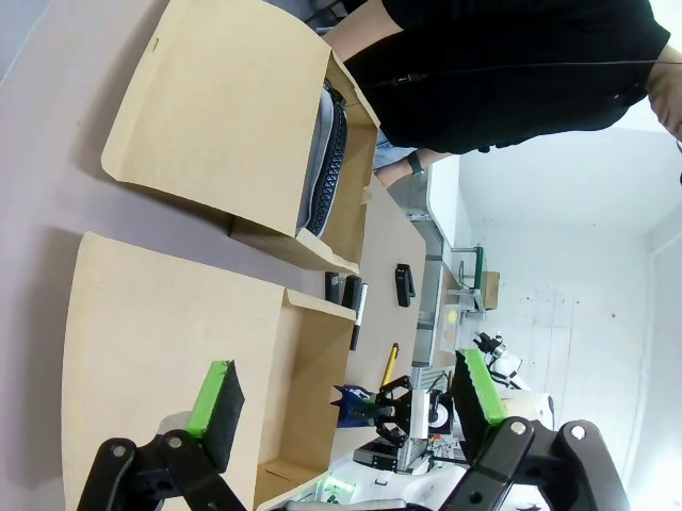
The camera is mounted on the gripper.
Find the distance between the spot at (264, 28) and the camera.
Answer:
approximately 0.345 m
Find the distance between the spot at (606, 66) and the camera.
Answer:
approximately 0.487 m
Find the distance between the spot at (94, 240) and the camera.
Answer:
approximately 0.223 m
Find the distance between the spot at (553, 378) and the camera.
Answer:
approximately 3.204 m
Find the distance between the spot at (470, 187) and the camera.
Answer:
approximately 3.274 m
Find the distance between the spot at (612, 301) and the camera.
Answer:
approximately 3.144 m
